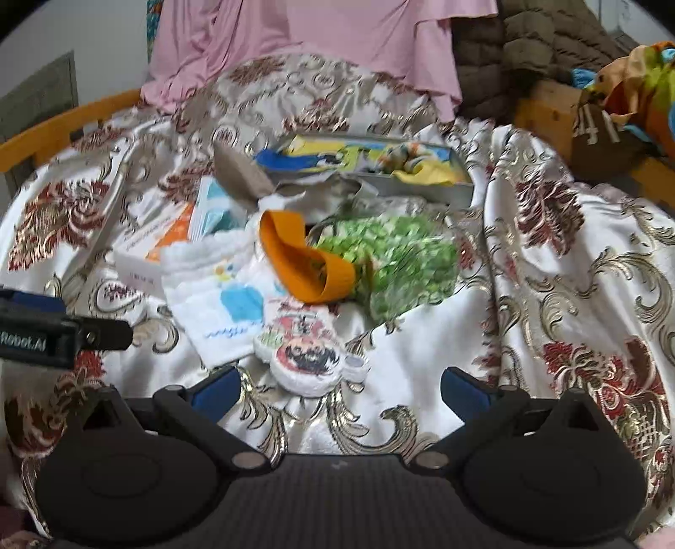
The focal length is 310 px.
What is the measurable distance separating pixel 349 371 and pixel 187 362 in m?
0.12

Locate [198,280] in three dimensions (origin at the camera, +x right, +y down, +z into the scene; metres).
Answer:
(-0.122, -0.012, 0.249)

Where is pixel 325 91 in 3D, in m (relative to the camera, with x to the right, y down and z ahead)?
(-0.038, -0.487, 0.638)

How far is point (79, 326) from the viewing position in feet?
0.37

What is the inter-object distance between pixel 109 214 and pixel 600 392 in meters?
0.56

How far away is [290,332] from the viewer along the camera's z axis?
0.734 feet

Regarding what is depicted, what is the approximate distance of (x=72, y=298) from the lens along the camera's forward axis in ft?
0.77

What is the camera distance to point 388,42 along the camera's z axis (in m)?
0.84

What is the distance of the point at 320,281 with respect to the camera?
264 millimetres

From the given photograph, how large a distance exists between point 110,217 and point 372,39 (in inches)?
40.82

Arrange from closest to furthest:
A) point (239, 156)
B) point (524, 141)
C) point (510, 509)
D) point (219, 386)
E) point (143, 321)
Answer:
point (510, 509)
point (219, 386)
point (143, 321)
point (239, 156)
point (524, 141)

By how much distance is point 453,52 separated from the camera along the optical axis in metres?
0.67

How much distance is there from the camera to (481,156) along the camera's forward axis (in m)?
0.49

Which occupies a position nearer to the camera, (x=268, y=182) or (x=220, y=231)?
(x=220, y=231)

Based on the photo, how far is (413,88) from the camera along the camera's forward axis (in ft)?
2.35

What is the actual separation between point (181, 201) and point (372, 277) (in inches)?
12.55

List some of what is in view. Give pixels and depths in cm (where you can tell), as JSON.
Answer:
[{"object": "orange band", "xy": [304, 262]}, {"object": "pink sheet", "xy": [317, 38], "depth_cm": 81.4}, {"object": "wooden rail", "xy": [68, 126]}, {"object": "brown quilted coat", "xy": [527, 46]}, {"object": "shallow box", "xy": [379, 165], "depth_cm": 45.0}, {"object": "green-patterned clear bag", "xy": [401, 262]}]

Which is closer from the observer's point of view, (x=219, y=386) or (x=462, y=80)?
(x=219, y=386)
